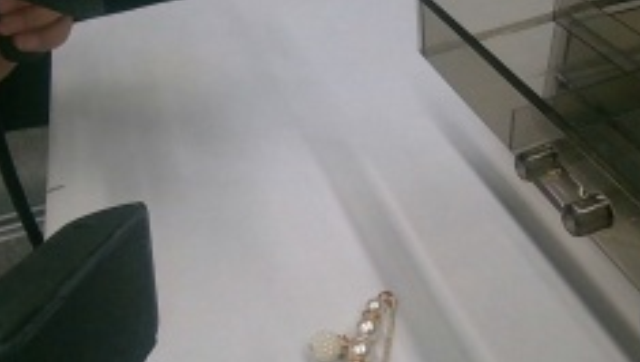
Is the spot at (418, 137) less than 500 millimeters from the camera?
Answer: yes
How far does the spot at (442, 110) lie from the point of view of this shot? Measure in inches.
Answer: approximately 13.6 inches
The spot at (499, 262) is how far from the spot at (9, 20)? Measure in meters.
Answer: approximately 0.264 meters
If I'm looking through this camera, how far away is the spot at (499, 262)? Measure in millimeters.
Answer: approximately 257 millimeters
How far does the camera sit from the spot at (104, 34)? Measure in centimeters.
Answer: approximately 45.4 centimeters
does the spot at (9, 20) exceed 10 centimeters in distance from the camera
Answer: yes
